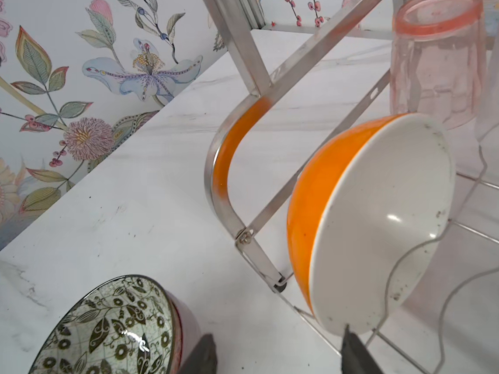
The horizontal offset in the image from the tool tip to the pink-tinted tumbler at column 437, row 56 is 11.7 centimeters to the right.
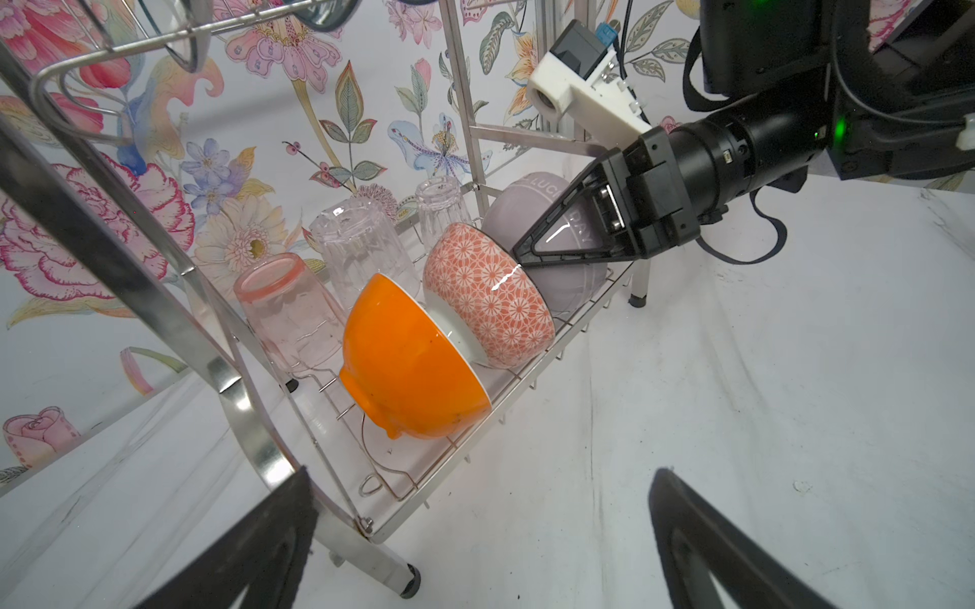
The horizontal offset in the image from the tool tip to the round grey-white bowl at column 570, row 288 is 6.9 centimeters to the right.
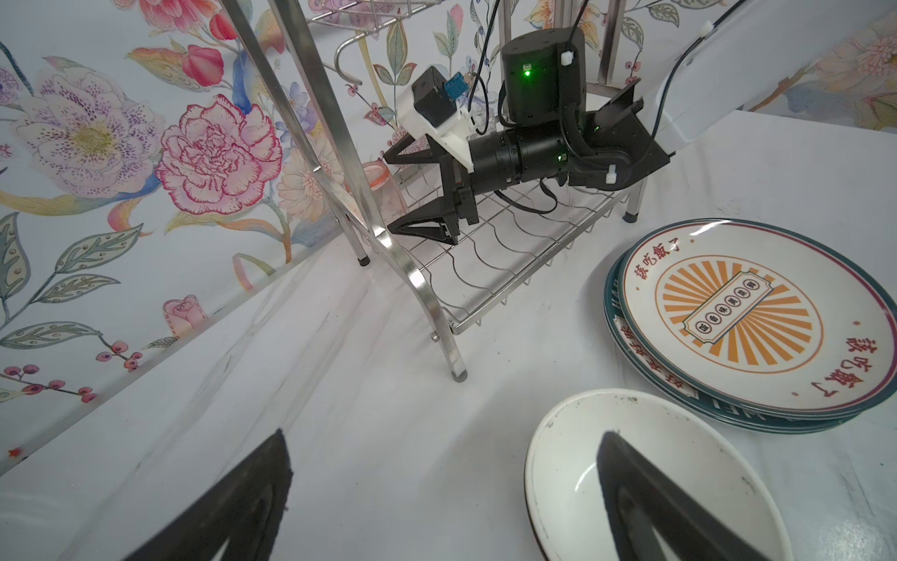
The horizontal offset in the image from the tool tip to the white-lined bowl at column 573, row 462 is 9.0 centimeters to the right.
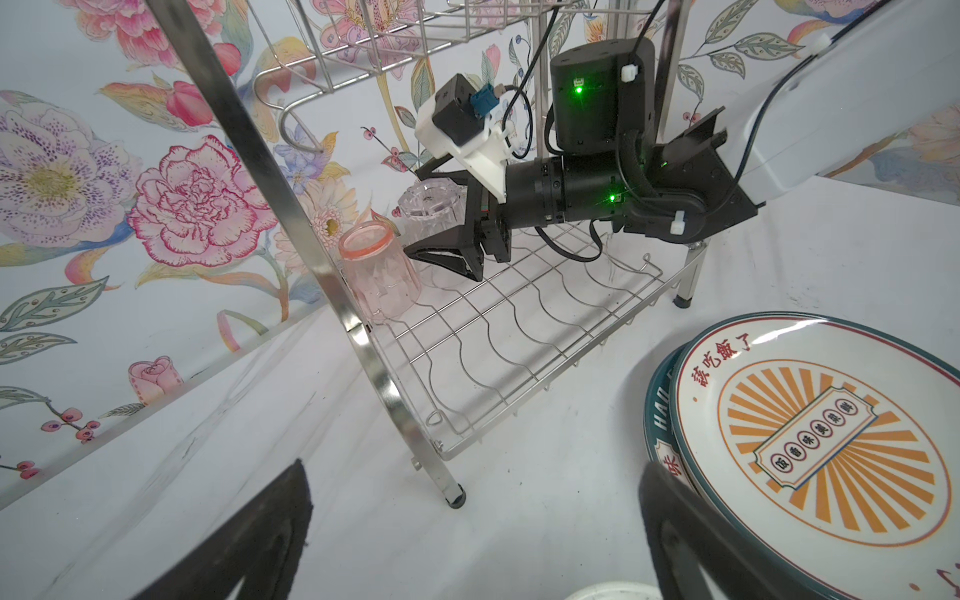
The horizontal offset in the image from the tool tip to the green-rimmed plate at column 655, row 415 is 15.0 centimeters to the right.
